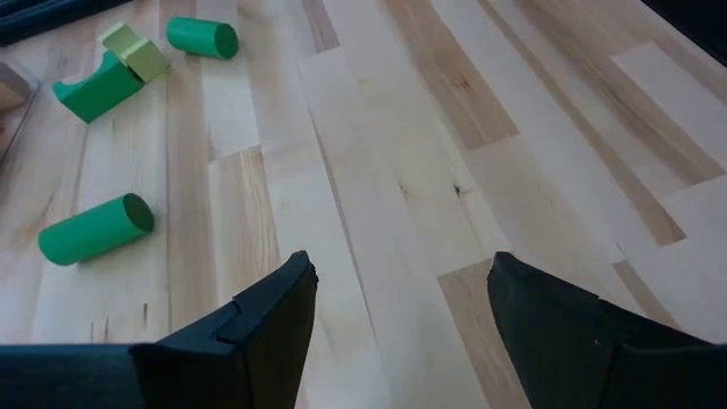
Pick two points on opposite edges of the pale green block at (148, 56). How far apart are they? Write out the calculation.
Physical span ≈ 3.0 cm
Edges: (134, 71), (157, 48)
Span in the image = sqrt((157 - 134)^2 + (71 - 48)^2) = 33 px
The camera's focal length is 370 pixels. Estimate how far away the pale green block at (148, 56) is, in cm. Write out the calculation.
Depth = focal length * physical span / span in the image = 370 * 3.0 / 33 = 33.6 cm
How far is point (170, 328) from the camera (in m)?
0.22
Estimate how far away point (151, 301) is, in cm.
23.6
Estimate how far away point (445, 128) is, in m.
0.26
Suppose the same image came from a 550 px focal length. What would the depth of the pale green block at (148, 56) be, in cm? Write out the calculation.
Depth = focal length * physical span / span in the image = 550 * 3.0 / 33 = 50.0 cm
